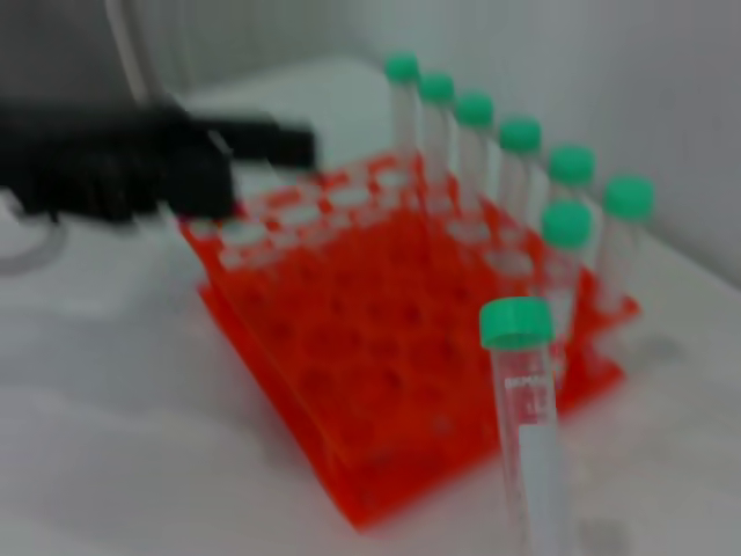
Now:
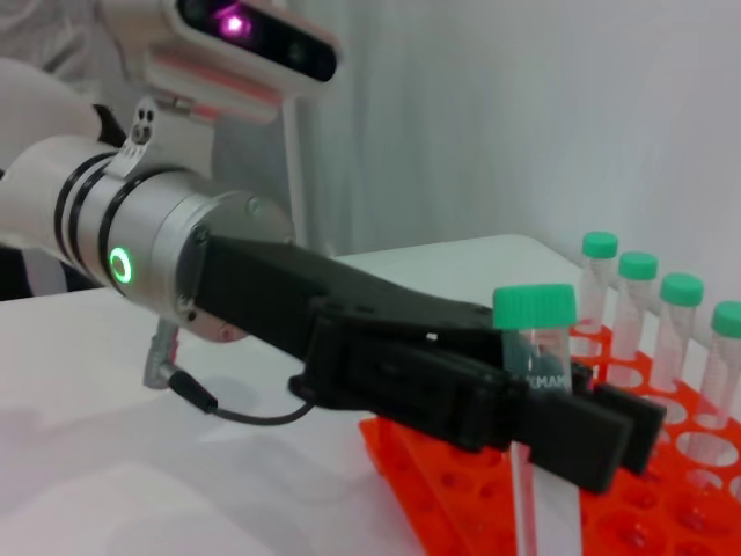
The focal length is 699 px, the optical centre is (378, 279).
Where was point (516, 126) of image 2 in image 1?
out of view
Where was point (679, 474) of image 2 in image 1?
[479, 286]
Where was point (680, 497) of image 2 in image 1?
hidden
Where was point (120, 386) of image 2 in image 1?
out of view
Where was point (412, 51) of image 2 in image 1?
out of view
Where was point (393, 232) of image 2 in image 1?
[227, 64]
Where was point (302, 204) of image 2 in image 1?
[127, 41]
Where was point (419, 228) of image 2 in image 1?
[252, 58]
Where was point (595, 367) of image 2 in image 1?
[411, 194]
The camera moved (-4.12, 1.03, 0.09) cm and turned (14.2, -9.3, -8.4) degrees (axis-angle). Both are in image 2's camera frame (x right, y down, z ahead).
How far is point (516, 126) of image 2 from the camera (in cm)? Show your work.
In image 1: out of view, so can't triangulate
Depth ~ 75.8 cm
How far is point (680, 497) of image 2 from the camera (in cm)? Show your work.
In image 1: hidden, so can't triangulate
Depth ~ 32.6 cm
